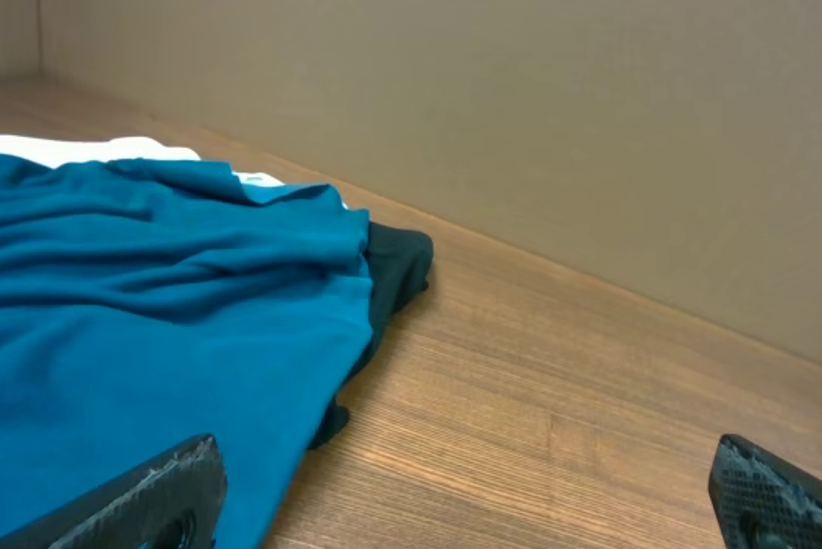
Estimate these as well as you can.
How much reach is still needed along the approach axis to get level with the blue fabric near (171,280) in cm?
20.4 centimetres.
hmm, the blue fabric near (171,280)... left of my hand or right?
Left.
